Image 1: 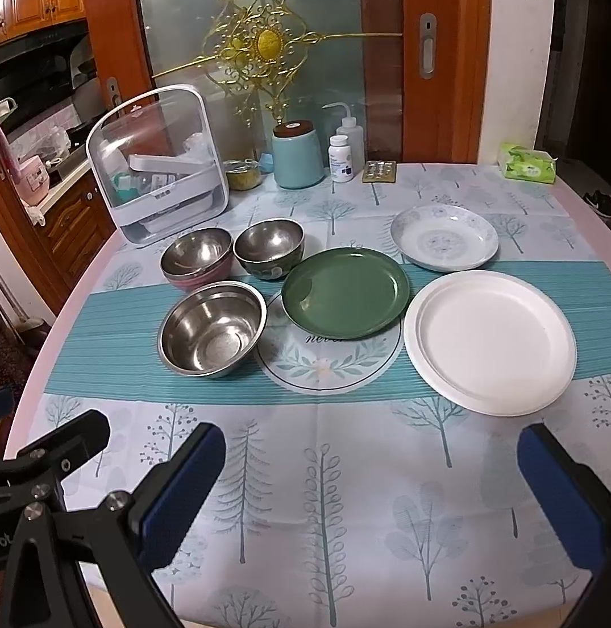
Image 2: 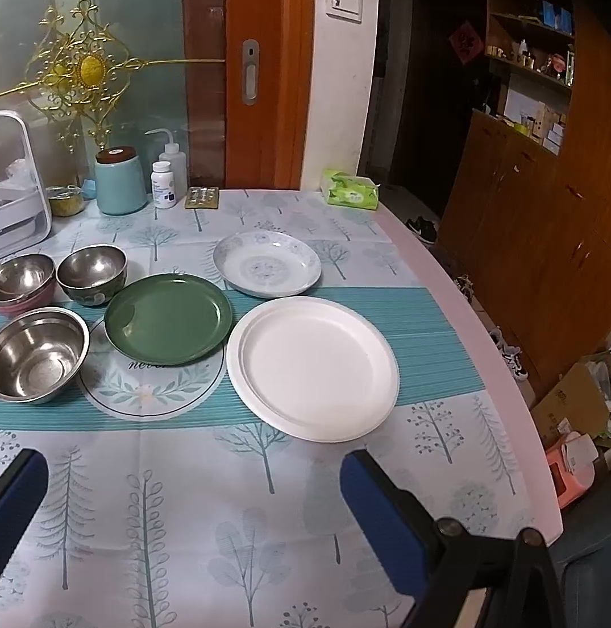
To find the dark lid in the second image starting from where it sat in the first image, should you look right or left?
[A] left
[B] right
A
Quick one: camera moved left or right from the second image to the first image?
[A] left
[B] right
A
